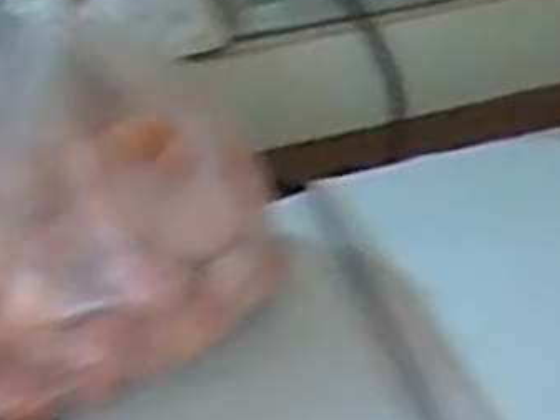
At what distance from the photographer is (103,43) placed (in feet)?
2.369

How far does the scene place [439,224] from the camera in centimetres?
104.5

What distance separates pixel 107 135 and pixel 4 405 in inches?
7.83

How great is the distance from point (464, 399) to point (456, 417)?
13 millimetres

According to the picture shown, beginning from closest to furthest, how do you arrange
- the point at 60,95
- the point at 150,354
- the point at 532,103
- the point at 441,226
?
1. the point at 60,95
2. the point at 150,354
3. the point at 441,226
4. the point at 532,103

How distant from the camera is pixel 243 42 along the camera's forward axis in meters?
1.107

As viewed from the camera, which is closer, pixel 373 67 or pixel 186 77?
pixel 186 77

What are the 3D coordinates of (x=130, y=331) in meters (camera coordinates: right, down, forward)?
(-0.098, 0.080, 0.765)

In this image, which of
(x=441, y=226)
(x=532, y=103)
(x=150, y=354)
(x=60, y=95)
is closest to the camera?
(x=60, y=95)

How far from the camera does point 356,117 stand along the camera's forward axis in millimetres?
1164

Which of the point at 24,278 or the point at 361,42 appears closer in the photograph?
the point at 24,278

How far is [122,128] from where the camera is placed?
718mm

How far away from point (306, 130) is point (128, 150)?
453mm

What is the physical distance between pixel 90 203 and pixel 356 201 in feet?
1.143

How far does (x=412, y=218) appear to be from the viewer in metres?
1.038

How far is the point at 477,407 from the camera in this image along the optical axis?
0.703 m

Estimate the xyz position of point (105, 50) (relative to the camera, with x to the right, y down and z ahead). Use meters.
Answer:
(-0.109, -0.100, 0.721)

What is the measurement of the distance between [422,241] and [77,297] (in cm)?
40.0

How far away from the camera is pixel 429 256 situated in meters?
1.054

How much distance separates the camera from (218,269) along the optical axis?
2.492 feet

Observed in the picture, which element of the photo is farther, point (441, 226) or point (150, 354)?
point (441, 226)

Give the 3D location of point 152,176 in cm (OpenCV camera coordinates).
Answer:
(-8.0, -2.1, 72.6)

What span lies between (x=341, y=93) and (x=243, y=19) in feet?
0.421
